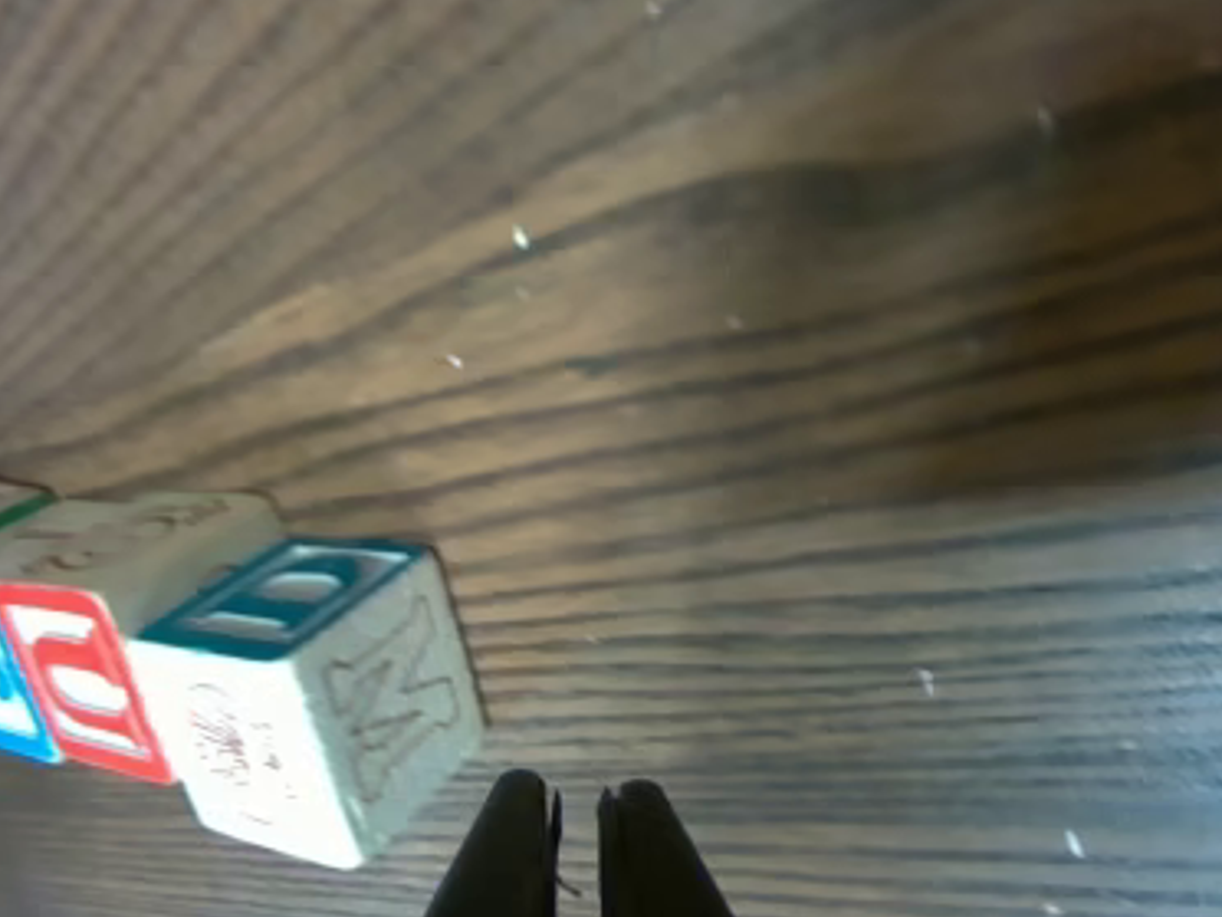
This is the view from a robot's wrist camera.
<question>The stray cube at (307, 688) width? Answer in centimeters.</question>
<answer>I'd say 4.0 cm.</answer>
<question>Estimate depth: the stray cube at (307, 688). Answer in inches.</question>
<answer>Depth: 4.9 in.</answer>
